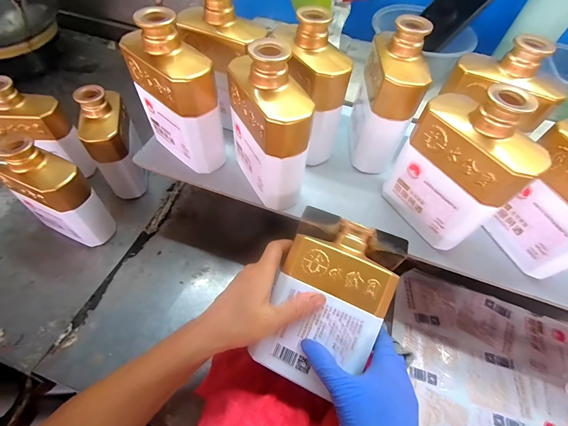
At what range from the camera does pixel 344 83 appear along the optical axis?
0.308m

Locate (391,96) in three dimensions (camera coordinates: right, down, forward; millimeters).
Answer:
(115, -125, 304)

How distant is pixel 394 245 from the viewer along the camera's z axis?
0.310 meters

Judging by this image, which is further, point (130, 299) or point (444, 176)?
point (130, 299)

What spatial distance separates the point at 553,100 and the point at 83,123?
566 mm

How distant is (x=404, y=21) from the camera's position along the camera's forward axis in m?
0.292

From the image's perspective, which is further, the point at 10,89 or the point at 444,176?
the point at 10,89

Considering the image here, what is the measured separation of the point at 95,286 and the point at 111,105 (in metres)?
0.259

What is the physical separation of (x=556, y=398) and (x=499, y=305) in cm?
11.9

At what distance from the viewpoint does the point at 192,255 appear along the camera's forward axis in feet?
1.439

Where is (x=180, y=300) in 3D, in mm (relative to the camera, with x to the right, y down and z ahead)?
(-144, 121, 394)

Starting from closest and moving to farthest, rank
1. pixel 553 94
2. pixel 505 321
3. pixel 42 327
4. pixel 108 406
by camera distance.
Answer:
1. pixel 108 406
2. pixel 553 94
3. pixel 42 327
4. pixel 505 321

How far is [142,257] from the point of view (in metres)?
0.434

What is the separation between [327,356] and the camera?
0.260 m

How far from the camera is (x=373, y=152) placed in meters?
0.366

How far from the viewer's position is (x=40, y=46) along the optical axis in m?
0.600

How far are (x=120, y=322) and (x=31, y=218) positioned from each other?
242 millimetres

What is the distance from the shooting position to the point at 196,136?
0.324 metres

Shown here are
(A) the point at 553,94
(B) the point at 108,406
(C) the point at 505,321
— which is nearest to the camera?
(B) the point at 108,406

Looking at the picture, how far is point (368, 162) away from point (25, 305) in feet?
1.641

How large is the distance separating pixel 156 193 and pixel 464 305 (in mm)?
527

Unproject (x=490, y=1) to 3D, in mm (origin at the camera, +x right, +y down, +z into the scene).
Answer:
(287, -294, 394)

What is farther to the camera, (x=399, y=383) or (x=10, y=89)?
(x=10, y=89)
